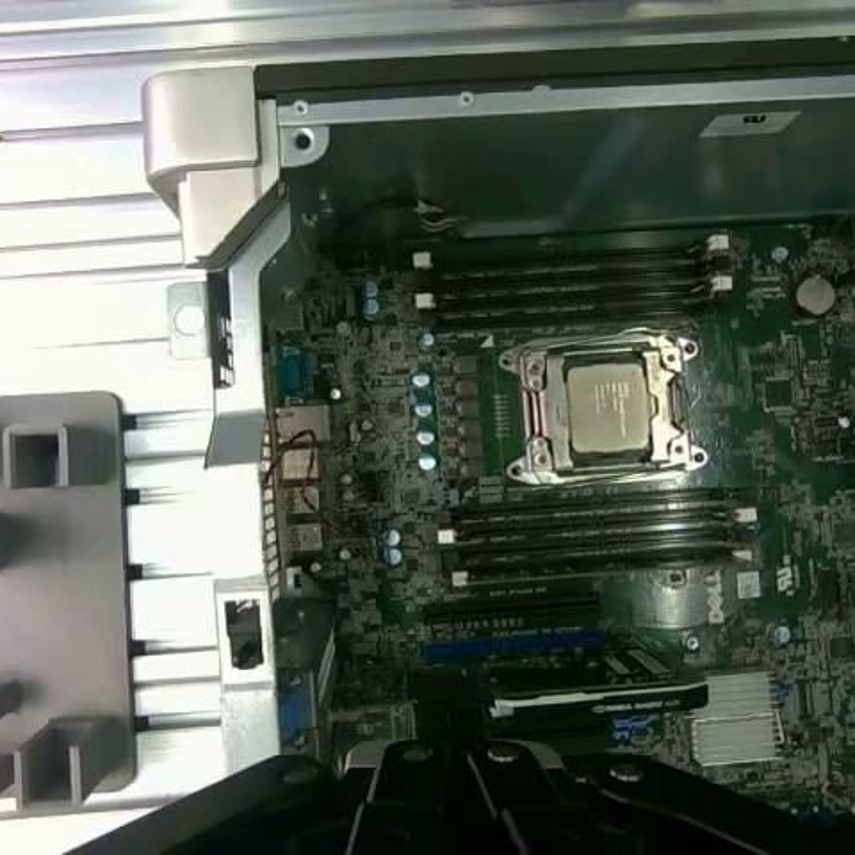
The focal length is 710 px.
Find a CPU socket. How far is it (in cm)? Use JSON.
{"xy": [604, 396], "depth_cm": 35.3}
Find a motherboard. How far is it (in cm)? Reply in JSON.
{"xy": [569, 476], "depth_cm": 35.6}
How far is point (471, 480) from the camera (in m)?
0.357
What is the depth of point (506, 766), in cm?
11.4
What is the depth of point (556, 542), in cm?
35.5
